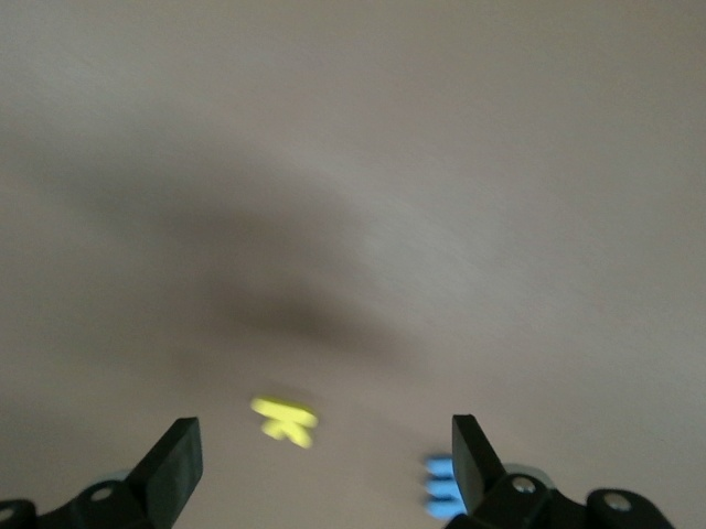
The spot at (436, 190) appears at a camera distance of 24.7 centimeters.
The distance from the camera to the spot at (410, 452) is 26.1 centimeters.
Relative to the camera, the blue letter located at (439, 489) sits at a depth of 26.4 centimeters.
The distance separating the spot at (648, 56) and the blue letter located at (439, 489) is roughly 28.6 centimeters.
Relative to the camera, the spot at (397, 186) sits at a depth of 24.5 centimeters.
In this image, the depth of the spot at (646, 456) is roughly 26.8 centimeters.
